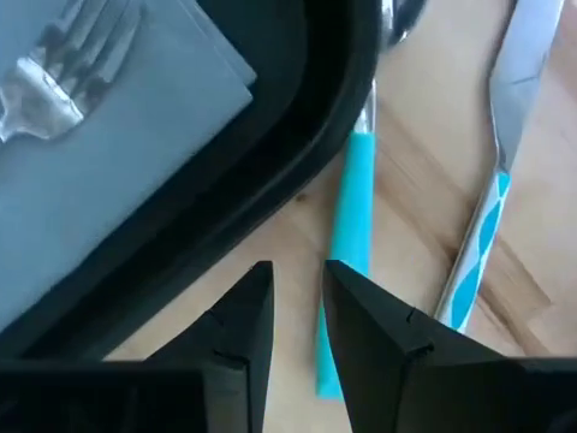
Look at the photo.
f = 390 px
<question>Report the depth value at the teal-handled knife at (488,206). In inches, please.</question>
<answer>Looks like 6.2 inches.</answer>
<question>Report the depth value at the teal-handled spoon at (355,191). In inches, please.</question>
<answer>Looks like 6.0 inches.</answer>
<question>Report the depth value at the spot at pixel (138,351). In inches, please.</question>
<answer>Looks like 6.7 inches.</answer>
<question>Report the depth value at the spot at pixel (560,297). In inches, please.</question>
<answer>Looks like 7.0 inches.</answer>
<question>Report the depth value at the spot at pixel (411,131). In inches, please.</question>
<answer>Looks like 6.1 inches.</answer>
<question>Report the depth value at the spot at pixel (18,82). In inches, please.</question>
<answer>Looks like 5.4 inches.</answer>
<question>Not the pixel distance, the real one: how far is the teal-handled spoon at (355,191) from the spot at pixel (560,297)? In inches, please.</question>
<answer>Estimated: 4.3 inches.</answer>
<question>Estimate the distance from the camera to the spot at pixel (402,245). In inches, please.</question>
<answer>About 6.5 inches.</answer>
